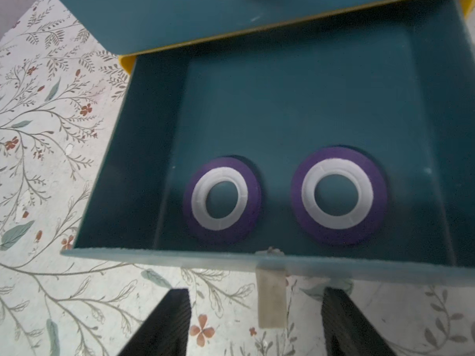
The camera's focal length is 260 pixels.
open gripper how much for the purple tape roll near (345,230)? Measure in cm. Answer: 5.5 centimetres
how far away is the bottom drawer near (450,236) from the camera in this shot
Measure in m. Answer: 0.138 metres
